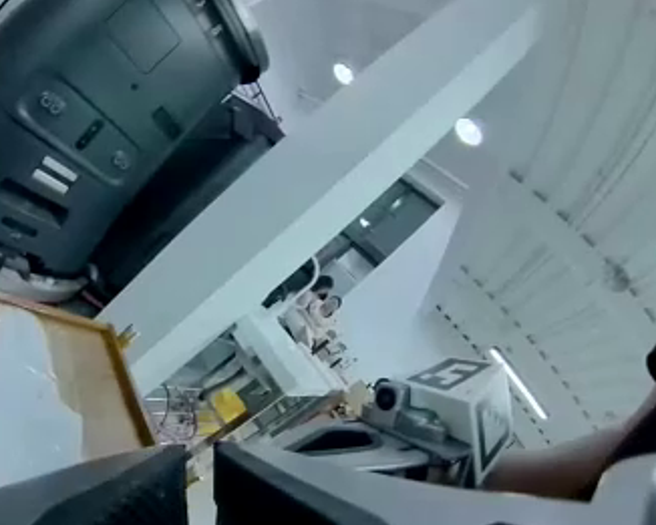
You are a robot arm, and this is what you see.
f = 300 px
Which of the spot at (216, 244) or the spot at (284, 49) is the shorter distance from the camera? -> spot at (216, 244)
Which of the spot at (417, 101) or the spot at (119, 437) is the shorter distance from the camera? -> spot at (119, 437)
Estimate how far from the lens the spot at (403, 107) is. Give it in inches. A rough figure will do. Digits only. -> 33
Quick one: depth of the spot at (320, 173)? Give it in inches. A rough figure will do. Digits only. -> 32
